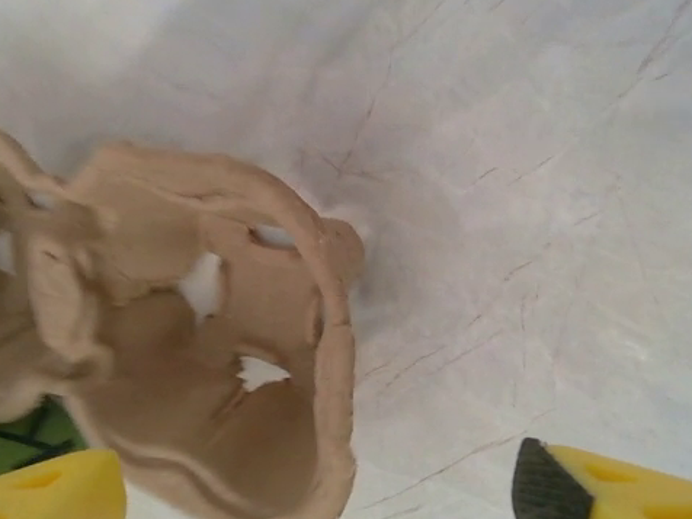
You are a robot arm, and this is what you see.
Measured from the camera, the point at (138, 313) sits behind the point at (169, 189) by 0.049 m.
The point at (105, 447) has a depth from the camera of 0.172 m.
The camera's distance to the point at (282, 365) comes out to 0.193 m.
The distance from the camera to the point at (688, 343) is 0.146 m.
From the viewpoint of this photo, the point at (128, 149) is 0.145 m away.
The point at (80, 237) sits 0.170 m from the camera.
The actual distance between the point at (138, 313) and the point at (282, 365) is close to 0.053 m.
